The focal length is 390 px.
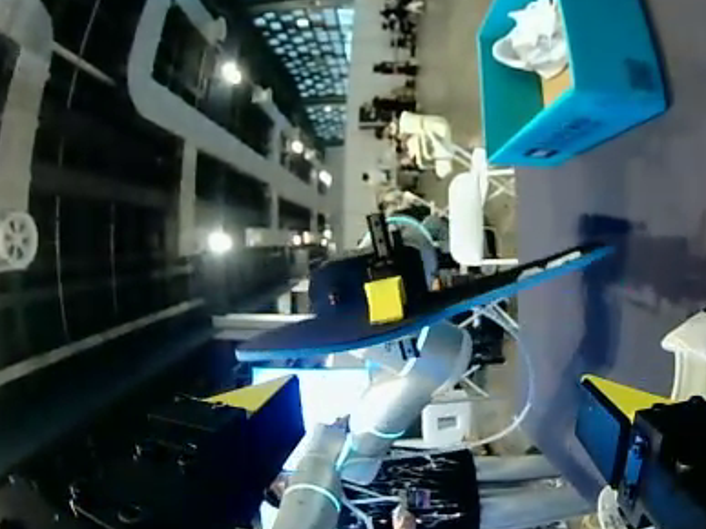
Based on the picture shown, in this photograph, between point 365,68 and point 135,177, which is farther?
point 365,68

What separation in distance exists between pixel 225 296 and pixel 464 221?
6.01m

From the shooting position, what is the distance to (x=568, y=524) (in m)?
1.86

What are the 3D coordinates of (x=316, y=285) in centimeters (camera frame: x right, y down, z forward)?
(-3.6, 2.0, 37.0)

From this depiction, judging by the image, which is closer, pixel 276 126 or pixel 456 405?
pixel 456 405

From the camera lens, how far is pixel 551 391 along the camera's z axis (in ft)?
2.33

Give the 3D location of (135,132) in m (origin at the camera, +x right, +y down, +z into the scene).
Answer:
(-3.190, -1.746, 4.609)

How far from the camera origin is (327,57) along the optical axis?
22.613 ft

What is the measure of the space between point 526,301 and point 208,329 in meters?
6.30

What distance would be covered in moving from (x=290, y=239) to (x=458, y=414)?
4.62 meters

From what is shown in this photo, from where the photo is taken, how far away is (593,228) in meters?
0.53

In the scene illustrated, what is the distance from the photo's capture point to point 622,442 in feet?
0.23

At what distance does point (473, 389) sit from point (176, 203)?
5016 mm

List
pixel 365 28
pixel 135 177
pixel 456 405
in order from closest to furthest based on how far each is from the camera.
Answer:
pixel 456 405
pixel 135 177
pixel 365 28

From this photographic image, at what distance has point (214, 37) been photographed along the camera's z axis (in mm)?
5744

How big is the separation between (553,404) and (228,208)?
6.96 m

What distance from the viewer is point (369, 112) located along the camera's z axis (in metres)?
6.74

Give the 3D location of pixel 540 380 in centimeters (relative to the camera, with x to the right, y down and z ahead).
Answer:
(41.8, 27.5, 77.8)

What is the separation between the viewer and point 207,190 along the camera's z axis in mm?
6319

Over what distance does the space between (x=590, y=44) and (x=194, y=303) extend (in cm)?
650.0

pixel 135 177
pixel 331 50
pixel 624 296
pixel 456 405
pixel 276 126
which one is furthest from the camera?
pixel 276 126

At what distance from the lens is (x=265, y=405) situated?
9.7 cm

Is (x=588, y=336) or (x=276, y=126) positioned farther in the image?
(x=276, y=126)
